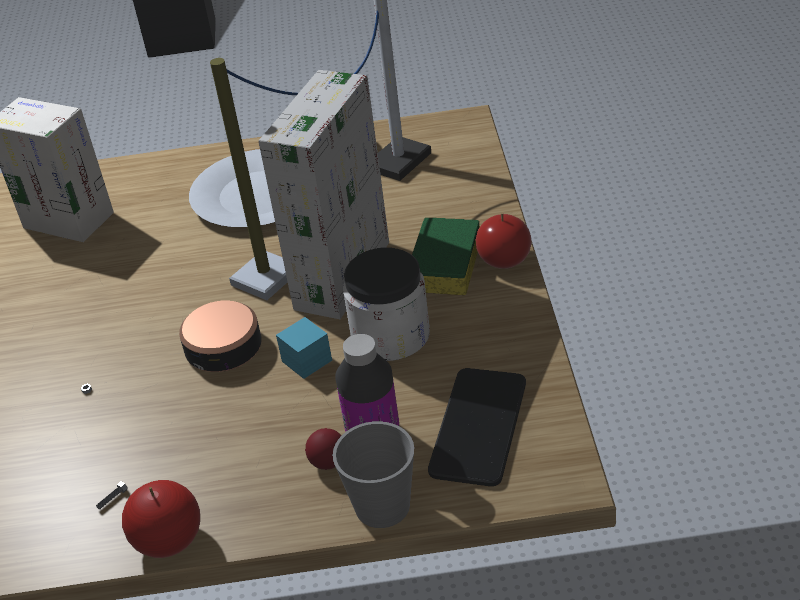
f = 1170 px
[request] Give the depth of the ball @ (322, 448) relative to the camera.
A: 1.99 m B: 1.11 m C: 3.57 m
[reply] B
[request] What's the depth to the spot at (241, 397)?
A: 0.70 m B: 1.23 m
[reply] B
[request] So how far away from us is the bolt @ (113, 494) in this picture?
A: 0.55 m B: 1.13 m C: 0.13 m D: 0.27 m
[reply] B
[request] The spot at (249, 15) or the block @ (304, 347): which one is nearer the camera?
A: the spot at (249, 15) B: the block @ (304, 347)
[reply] B
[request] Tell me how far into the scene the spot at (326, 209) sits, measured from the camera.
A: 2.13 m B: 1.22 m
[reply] B
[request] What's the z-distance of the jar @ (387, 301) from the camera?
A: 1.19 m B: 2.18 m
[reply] A
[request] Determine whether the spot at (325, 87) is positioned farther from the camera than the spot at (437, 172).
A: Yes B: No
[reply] B
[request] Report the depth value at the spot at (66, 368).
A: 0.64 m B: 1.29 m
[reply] B
